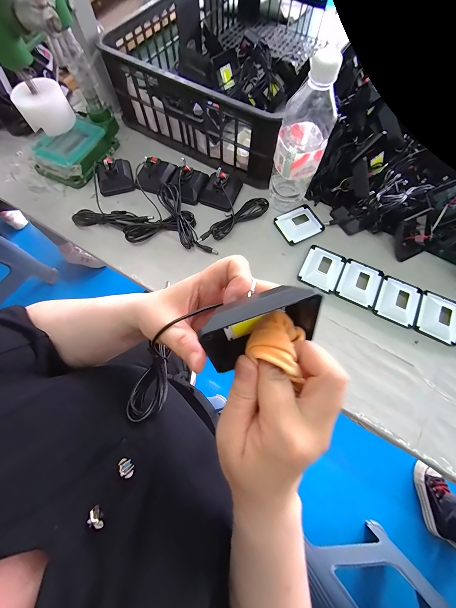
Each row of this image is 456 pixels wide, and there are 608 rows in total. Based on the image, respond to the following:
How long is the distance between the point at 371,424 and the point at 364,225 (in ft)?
1.119

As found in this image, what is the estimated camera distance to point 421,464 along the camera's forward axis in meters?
0.976

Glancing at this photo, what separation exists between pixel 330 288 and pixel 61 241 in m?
1.217

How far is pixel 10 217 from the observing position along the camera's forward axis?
1280mm

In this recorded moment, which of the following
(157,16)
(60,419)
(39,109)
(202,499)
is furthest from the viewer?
(157,16)

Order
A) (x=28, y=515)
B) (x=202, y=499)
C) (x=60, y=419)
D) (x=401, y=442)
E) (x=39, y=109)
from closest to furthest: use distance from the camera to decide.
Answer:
(x=28, y=515) → (x=60, y=419) → (x=202, y=499) → (x=401, y=442) → (x=39, y=109)

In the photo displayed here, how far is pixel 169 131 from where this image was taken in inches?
20.28

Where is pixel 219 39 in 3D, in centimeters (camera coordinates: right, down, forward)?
(-2.4, -78.1, 70.3)

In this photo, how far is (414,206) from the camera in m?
0.433

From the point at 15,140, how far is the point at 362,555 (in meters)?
1.499

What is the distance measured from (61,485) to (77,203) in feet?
1.578

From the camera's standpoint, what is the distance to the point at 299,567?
18.1 centimetres

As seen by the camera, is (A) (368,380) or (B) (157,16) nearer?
(A) (368,380)

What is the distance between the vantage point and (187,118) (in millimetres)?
461

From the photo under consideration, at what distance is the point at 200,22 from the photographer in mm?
610

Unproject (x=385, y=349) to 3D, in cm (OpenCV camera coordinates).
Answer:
(25.8, 7.5, 39.0)

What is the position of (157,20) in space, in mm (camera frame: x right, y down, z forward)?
(-154, -619, 520)

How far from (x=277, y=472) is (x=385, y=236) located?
48.6 cm

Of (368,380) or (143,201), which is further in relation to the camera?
(143,201)

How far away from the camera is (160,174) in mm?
475

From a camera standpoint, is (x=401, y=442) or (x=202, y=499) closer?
(x=202, y=499)

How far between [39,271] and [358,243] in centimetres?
127.9

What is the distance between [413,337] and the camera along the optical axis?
15.45 inches
